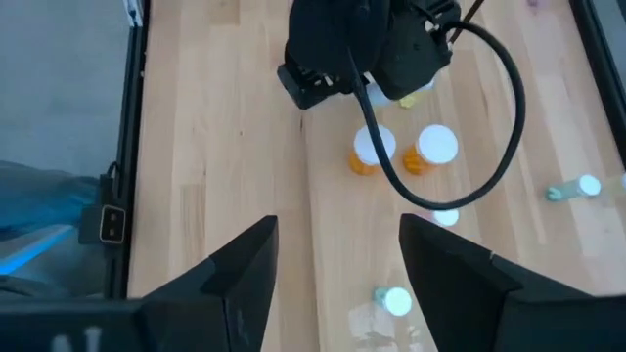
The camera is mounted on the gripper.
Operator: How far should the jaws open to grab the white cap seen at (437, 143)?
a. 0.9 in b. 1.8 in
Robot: b
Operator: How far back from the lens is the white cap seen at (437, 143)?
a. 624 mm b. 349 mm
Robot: b
